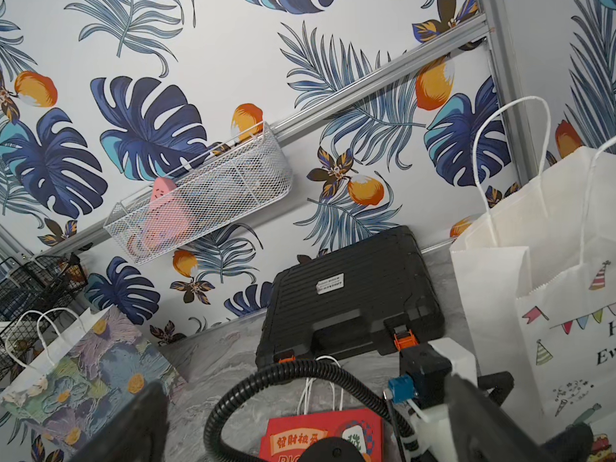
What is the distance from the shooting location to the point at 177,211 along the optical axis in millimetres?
683

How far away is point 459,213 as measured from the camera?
2.641ft

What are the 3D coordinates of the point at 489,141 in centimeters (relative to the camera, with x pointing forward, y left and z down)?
(71.5, -39.9, -18.4)

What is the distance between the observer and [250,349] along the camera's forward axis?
2.761 ft

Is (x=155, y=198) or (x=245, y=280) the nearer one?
(x=155, y=198)

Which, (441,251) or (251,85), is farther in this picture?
(441,251)

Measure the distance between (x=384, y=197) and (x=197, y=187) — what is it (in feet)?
1.406

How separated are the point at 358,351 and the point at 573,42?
0.565m

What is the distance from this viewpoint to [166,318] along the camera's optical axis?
1019 mm

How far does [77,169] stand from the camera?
2.533 feet

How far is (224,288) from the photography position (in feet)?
3.122

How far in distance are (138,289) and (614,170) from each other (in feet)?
3.433

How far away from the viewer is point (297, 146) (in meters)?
0.741

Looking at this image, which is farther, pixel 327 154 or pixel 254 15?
pixel 327 154

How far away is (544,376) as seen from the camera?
0.318 metres

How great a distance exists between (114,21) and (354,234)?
66.7 centimetres

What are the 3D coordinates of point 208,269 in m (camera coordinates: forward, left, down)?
(0.922, 0.275, 0.098)

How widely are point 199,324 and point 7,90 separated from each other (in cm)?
70.8

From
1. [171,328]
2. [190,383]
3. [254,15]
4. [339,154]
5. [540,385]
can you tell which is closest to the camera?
[540,385]

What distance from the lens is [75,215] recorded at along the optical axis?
835mm

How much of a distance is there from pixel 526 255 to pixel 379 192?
0.478 metres

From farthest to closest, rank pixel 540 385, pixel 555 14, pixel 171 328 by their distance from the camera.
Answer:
pixel 171 328 > pixel 555 14 > pixel 540 385

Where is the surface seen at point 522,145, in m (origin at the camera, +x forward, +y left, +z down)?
(0.657, -0.435, -0.162)
